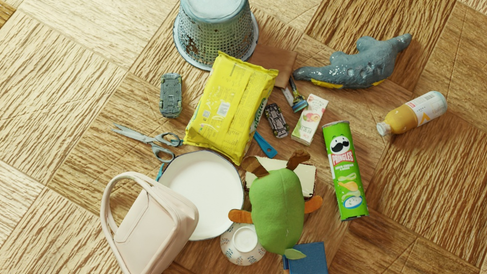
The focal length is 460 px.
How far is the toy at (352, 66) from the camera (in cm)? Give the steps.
Edges: (312, 82), (410, 34)
True size across the view: about 28.6 cm
Size in the image = sqrt((410 - 312)^2 + (82 - 34)^2) = 109 px
Distance = focal length * true size / size in the image = 460 * 28.6 / 109 = 120.7 cm
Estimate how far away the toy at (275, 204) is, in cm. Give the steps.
Edges: (295, 151), (294, 259)
True size across the view: about 23.8 cm
Size in the image = sqrt((295 - 294)^2 + (259 - 151)^2) = 108 px
Distance = focal length * true size / size in the image = 460 * 23.8 / 108 = 101.4 cm
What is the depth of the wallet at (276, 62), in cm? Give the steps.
Edges: (247, 60), (292, 72)
True size across the view: about 11.8 cm
Size in the image = sqrt((292 - 247)^2 + (72 - 60)^2) = 47 px
Distance = focal length * true size / size in the image = 460 * 11.8 / 47 = 115.5 cm
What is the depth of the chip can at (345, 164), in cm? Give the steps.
Edges: (336, 121), (355, 217)
True size across the view: about 23.9 cm
Size in the image = sqrt((355 - 336)^2 + (217 - 121)^2) = 98 px
Distance = focal length * true size / size in the image = 460 * 23.9 / 98 = 112.2 cm
